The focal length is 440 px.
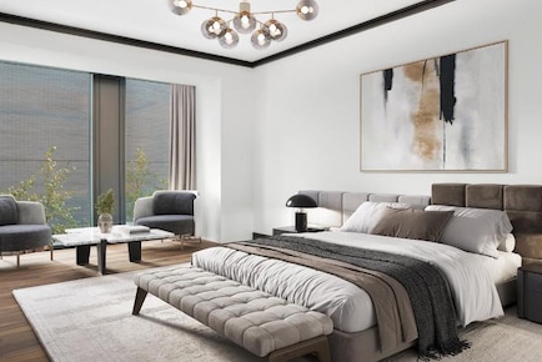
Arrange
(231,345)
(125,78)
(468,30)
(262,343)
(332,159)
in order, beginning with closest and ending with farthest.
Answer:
(262,343)
(231,345)
(468,30)
(332,159)
(125,78)

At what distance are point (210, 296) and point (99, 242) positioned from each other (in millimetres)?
2556

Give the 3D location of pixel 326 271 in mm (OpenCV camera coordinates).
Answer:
(365, 593, 2893)

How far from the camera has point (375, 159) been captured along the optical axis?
5132 millimetres

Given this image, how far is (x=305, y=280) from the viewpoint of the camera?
2.79 metres

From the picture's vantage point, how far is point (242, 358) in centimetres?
275

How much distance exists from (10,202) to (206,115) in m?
3.09

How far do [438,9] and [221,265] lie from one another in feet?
11.1

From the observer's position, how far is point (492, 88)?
13.3 feet

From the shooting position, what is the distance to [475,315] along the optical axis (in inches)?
120

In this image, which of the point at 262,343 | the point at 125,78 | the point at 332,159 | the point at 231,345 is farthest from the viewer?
the point at 125,78

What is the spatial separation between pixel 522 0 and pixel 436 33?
2.78 feet

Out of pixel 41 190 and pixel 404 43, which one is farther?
pixel 41 190

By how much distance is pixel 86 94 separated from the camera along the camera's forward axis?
6852 mm

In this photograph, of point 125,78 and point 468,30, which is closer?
point 468,30

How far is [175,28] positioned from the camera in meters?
5.43

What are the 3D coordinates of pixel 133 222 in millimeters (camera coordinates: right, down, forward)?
(-2120, 641, 6805)

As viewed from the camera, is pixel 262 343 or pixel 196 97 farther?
pixel 196 97

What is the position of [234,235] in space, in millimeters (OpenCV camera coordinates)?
(-580, 855, 6969)

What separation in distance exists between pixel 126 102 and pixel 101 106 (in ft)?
1.32

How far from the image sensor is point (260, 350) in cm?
216

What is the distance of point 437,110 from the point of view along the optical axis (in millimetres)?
4477

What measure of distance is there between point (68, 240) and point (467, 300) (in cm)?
403
